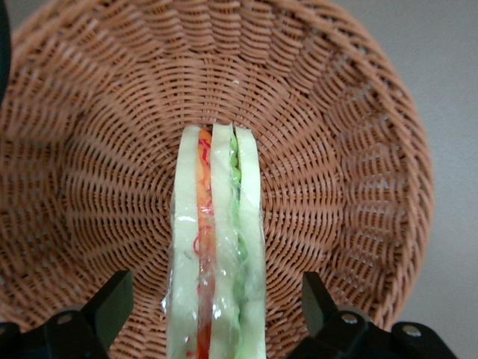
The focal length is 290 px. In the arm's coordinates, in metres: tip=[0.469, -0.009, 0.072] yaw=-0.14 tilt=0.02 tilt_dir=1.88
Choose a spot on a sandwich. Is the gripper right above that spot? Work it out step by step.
Sandwich: pixel (216, 247)
Where the gripper would land: (219, 276)
Error right in the picture: about -0.001 m
Error up in the picture: about 0.022 m
Picture right, in the arm's axes = (cos(yaw), sin(yaw)) = (cos(-0.14), sin(-0.14)) = (0.990, -0.140)
Picture up, in the arm's axes = (-sin(yaw), cos(yaw)) = (0.140, 0.990)
Move = error right * picture right + error up * picture up = -0.001 * (0.990, -0.140) + 0.022 * (0.140, 0.990) = (0.002, 0.022) m
Target = tip + move = (0.469, -0.009) + (0.002, 0.022) = (0.471, 0.013) m
Distance to move = sqrt(0.002^2 + 0.022^2) = 0.022 m
Lined up (within 0.02 m)? 0.022 >= 0.02, so no
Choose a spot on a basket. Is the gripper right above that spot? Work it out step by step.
Basket: pixel (351, 149)
Where the gripper would land: (219, 276)
Error right in the picture: about 0.090 m
Error up in the picture: about 0.068 m
Picture right, in the arm's axes = (cos(yaw), sin(yaw)) = (cos(-0.14), sin(-0.14)) = (0.990, -0.140)
Picture up, in the arm's axes = (-sin(yaw), cos(yaw)) = (0.140, 0.990)
Move = error right * picture right + error up * picture up = 0.090 * (0.990, -0.140) + 0.068 * (0.140, 0.990) = (0.099, 0.055) m
Target = tip + move = (0.469, -0.009) + (0.099, 0.055) = (0.568, 0.046) m
Distance to move = sqrt(0.099^2 + 0.055^2) = 0.113 m
Lined up (within 0.02 m)? 0.113 >= 0.02, so no
